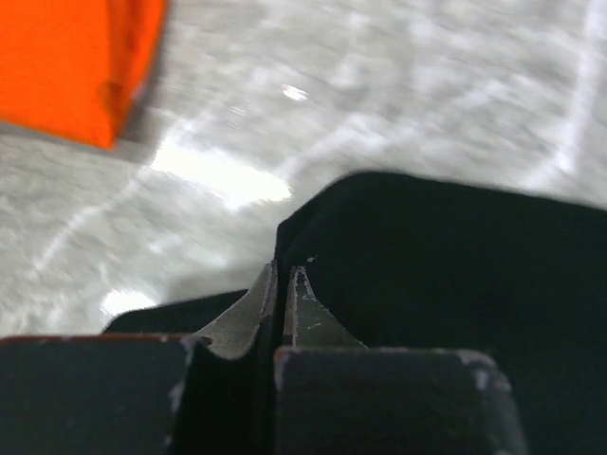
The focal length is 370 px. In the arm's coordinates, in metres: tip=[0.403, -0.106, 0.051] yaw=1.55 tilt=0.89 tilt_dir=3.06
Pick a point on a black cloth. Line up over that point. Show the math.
Black cloth: at (420, 263)
Going straight down, the gripper lands at: (284, 266)
Offset right in the image ≈ 0.068 m
Offset up in the image ≈ 0.002 m
Image right, in the arm's axes = (cos(yaw), sin(yaw)) = (cos(1.55), sin(1.55)) = (0.021, 1.000)
Image up, in the arm's axes = (-sin(yaw), cos(yaw)) = (-1.000, 0.021)
Move = offset right · image right + offset up · image up = 0.068 · (0.021, 1.000) + 0.002 · (-1.000, 0.021) = (-0.001, 0.068) m
New position = tip + move = (0.403, -0.106) + (-0.001, 0.068) = (0.402, -0.038) m
Length of the move = √((-0.001)² + 0.068²) = 0.068 m
Lined up before the move (within 0.02 m)? 0.068 ≥ 0.02, so no
